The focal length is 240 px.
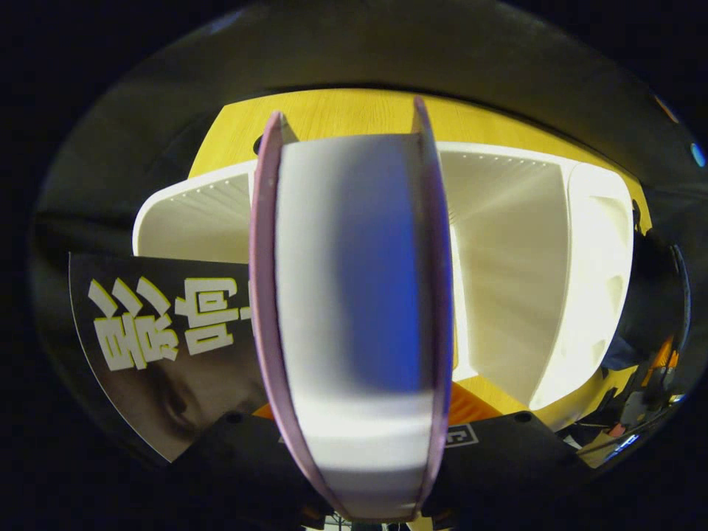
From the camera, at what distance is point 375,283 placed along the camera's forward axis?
2.58 inches

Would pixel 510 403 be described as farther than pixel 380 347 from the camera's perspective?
Yes

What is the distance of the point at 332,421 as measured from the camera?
0.212 feet

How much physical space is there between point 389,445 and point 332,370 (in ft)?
0.145

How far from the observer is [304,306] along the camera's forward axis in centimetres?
6.7

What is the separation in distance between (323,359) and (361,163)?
6.9 centimetres

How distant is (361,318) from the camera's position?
6.6 centimetres

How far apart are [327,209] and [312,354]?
0.049m

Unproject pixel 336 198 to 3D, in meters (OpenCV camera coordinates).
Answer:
(-0.005, -0.023, 0.067)

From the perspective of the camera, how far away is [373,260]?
0.215 ft

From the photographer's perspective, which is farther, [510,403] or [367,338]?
[510,403]

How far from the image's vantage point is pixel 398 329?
6.5 centimetres

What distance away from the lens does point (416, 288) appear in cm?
6.4

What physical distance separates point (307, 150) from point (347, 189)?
22 mm

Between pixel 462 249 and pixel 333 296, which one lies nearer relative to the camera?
pixel 333 296

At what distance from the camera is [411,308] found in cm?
6.4

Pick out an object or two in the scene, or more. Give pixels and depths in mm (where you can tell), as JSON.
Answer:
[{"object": "table", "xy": [348, 111]}, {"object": "thick book", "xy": [352, 310], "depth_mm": 66}, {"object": "white bookshelf", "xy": [525, 280]}]

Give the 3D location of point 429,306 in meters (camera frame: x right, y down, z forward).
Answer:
(0.021, 0.013, 0.064)
